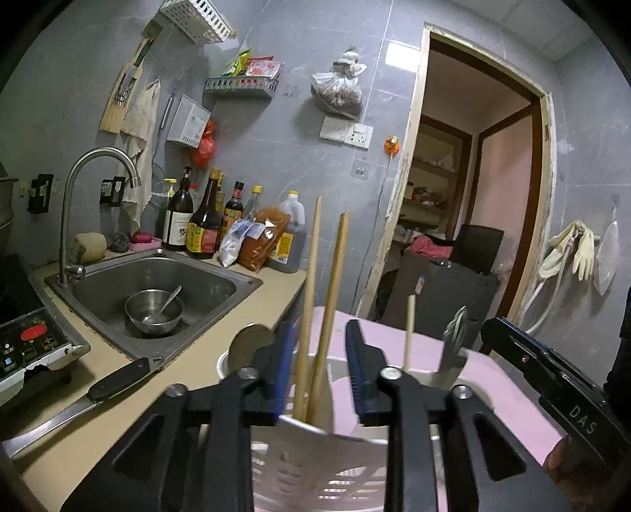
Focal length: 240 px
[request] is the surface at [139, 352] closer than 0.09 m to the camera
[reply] no
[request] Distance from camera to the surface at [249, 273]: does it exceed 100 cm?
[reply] no
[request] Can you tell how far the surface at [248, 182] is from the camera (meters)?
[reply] 0.799
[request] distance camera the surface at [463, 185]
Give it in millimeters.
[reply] 1779
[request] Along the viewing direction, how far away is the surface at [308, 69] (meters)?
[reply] 0.691
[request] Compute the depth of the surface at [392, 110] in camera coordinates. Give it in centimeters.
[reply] 70.0
